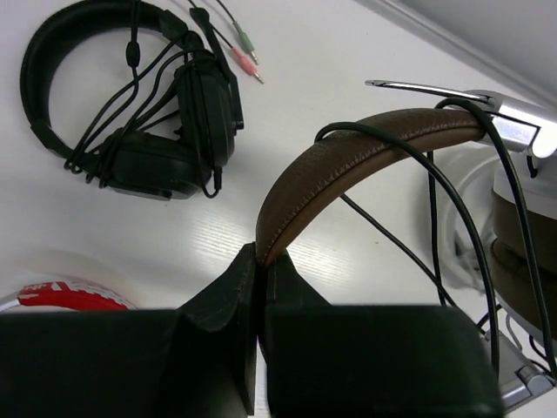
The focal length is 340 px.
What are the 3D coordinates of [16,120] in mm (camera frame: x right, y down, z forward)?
(-231, -77, 293)

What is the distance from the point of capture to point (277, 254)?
0.116m

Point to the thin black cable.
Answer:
[459, 200]

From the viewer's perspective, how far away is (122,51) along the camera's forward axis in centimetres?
32.2

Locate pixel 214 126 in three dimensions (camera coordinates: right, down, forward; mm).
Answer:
(-55, -67, 278)

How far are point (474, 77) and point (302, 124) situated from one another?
0.272 meters

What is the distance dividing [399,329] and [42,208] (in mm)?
346

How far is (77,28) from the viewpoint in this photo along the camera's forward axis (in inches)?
11.43

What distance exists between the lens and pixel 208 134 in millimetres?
276

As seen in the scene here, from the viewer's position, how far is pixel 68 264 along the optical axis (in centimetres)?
30.3

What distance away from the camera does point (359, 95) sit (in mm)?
406

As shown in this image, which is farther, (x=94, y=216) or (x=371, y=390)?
(x=94, y=216)

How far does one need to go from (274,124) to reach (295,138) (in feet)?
0.089

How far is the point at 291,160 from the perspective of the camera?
0.375 metres

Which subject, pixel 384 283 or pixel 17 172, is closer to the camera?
pixel 17 172

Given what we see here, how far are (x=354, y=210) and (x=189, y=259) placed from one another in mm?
193

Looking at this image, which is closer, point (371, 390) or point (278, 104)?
point (371, 390)

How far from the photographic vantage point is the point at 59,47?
289mm
